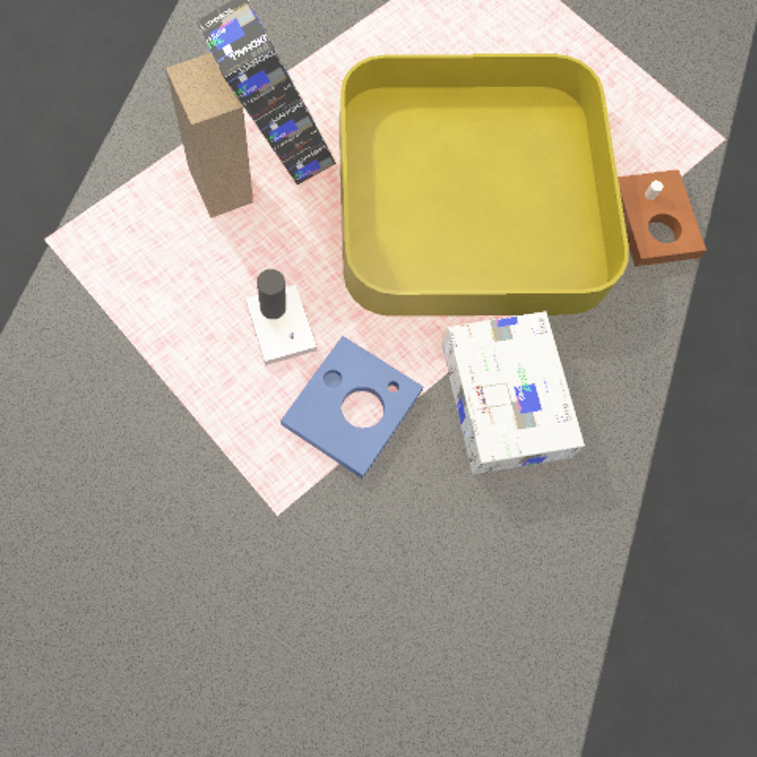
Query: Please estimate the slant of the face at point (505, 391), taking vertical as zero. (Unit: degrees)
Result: 90°
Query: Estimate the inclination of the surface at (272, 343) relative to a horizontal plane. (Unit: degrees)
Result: 0°
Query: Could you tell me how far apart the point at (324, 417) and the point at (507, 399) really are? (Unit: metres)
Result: 0.177 metres
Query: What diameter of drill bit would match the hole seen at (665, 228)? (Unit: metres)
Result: 0.036 metres
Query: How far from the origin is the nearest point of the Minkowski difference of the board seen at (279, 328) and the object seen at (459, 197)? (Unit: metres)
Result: 0.051 metres
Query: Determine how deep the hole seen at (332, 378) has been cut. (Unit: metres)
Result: 0.008 metres
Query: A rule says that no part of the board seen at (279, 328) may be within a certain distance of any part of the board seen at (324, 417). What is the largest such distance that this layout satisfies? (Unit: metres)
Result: 0.015 metres
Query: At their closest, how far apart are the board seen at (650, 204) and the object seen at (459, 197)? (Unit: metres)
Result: 0.013 metres
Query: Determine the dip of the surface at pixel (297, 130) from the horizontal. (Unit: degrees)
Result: 90°
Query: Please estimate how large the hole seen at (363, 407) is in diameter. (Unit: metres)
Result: 0.043 metres
